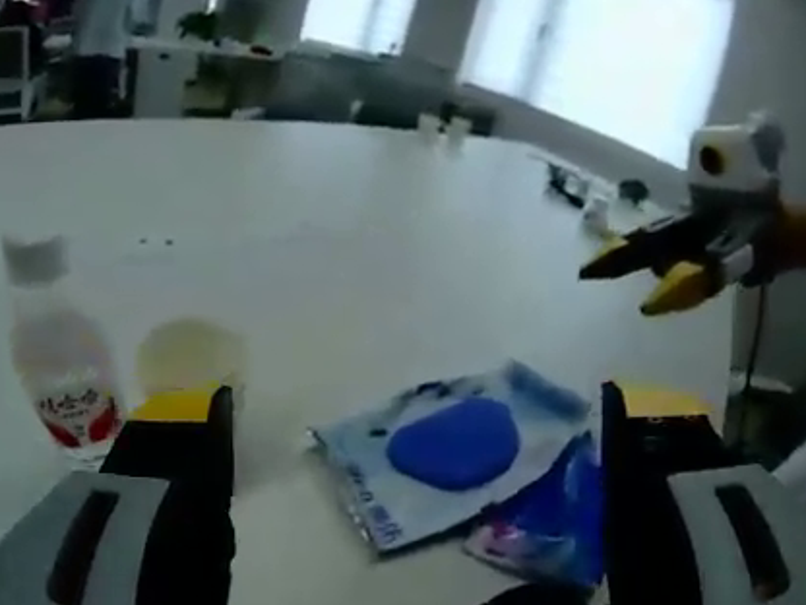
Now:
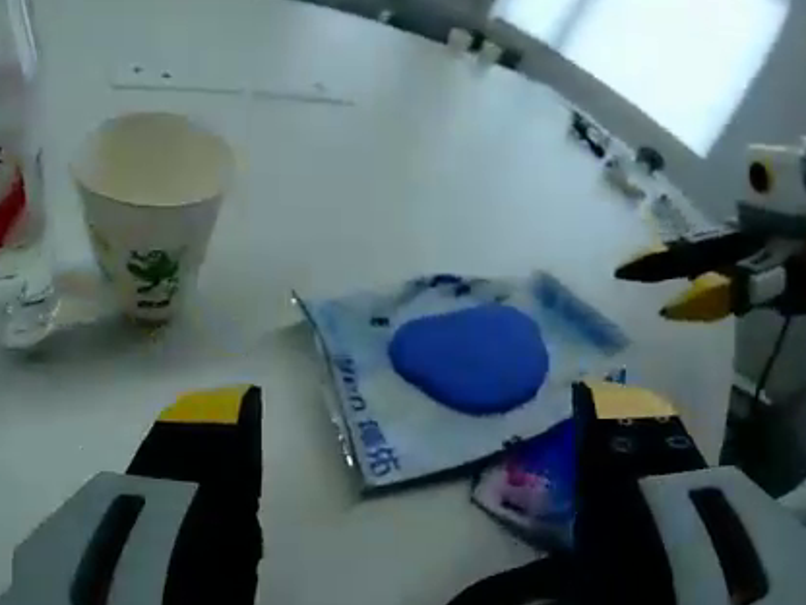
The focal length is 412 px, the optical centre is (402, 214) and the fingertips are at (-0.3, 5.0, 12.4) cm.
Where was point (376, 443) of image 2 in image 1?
[384, 521]
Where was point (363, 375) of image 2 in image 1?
[368, 475]
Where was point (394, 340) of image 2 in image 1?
[390, 444]
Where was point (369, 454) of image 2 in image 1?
[379, 529]
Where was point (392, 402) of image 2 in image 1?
[393, 491]
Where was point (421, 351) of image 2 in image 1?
[412, 449]
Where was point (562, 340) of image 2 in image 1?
[531, 417]
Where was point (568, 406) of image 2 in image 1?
[534, 471]
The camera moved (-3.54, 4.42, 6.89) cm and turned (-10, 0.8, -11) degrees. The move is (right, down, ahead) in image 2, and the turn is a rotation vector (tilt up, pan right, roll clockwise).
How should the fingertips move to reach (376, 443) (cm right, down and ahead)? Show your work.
Match in image 1: (384, 521)
Lens distortion: too large to triangulate
Depth by eye ≈ 16.2 cm
Right of the camera ≈ -1.1 cm
Down from the camera ≈ 10.1 cm
Offset = (right, down, depth) - fingertips = (-1.1, 10.1, 16.2) - (-0.3, 5.0, 12.4) = (-0.8, 5.1, 3.8) cm
Between the fingers? no
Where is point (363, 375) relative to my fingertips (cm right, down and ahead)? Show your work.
Match in image 1: (368, 475)
Lens distortion: too large to triangulate
Depth by eye ≈ 19.2 cm
Right of the camera ≈ -1.9 cm
Down from the camera ≈ 7.9 cm
Offset = (right, down, depth) - fingertips = (-1.9, 7.9, 19.2) - (-0.3, 5.0, 12.4) = (-1.6, 2.9, 6.8) cm
Between the fingers? no
